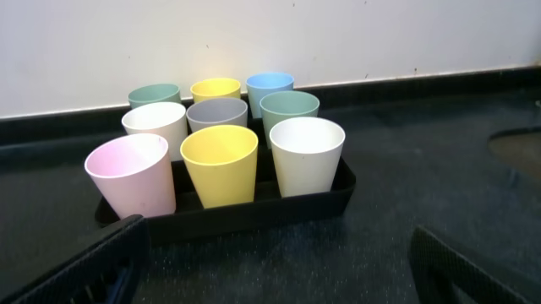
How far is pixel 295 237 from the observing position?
276 mm

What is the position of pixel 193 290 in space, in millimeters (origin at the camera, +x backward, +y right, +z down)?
(-234, -61, 118)

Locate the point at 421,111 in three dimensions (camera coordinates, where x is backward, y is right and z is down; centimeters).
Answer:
(-49.5, 28.6, -7.6)

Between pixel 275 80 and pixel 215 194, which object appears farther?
pixel 275 80

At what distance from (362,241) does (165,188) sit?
199 mm

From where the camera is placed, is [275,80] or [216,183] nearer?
[216,183]

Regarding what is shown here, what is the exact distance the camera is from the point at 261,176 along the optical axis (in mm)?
342

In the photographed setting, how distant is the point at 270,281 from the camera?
0.778 ft

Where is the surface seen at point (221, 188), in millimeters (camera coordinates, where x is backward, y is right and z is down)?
(-255, -39, 34)

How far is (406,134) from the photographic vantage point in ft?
1.409

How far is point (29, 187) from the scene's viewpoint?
14.39 inches

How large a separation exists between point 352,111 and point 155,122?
0.337 metres

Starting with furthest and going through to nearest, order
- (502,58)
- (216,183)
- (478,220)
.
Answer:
1. (502,58)
2. (478,220)
3. (216,183)

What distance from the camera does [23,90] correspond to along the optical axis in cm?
42.9

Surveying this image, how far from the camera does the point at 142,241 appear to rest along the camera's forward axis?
0.335 feet

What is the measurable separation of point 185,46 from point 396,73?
14.87 inches

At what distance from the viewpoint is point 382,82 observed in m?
0.499

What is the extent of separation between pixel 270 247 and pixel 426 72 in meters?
0.462

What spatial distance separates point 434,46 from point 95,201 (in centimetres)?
59.7

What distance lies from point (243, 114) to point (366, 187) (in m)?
0.173

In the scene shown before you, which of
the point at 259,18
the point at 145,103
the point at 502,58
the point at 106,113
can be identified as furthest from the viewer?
the point at 502,58

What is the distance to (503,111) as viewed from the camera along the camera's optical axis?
48.4 cm

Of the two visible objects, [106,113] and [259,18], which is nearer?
[259,18]
